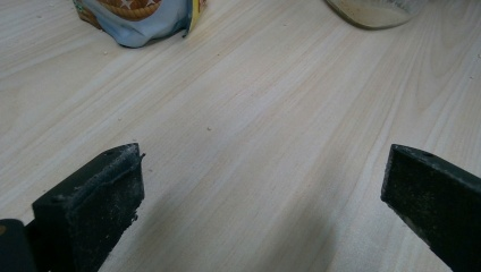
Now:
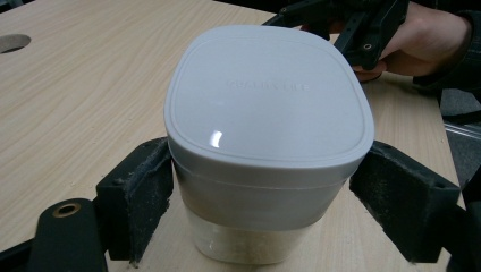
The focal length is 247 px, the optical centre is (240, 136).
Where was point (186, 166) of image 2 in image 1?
on the gripper
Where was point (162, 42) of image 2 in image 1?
out of view
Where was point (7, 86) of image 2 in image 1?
out of view
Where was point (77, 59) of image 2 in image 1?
out of view
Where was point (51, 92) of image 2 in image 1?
out of view
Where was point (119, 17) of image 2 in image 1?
out of view
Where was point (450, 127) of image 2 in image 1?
out of view
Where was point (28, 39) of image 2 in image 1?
out of view
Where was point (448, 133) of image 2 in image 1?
out of view
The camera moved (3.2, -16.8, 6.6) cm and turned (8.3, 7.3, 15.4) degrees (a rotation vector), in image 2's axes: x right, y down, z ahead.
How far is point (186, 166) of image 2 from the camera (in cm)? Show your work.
In image 1: it moves with the camera, so can't triangulate
Estimated depth ~ 7.1 cm
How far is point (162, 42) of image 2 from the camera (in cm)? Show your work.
In image 1: out of view, so can't triangulate
Estimated depth ~ 33.0 cm
